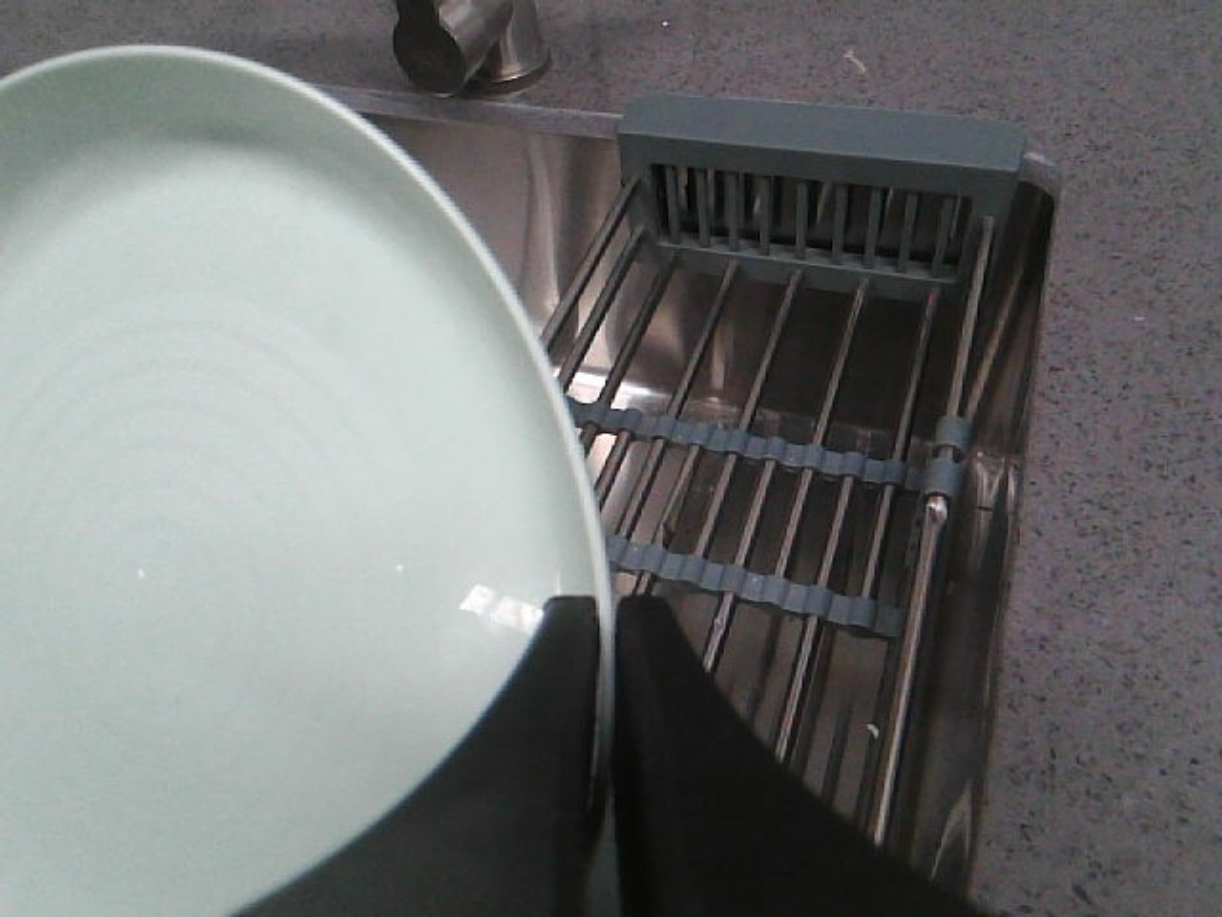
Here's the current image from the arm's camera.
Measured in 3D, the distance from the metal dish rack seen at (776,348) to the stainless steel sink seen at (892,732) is 21.8 cm.
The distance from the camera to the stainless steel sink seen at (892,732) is 28.9 cm.
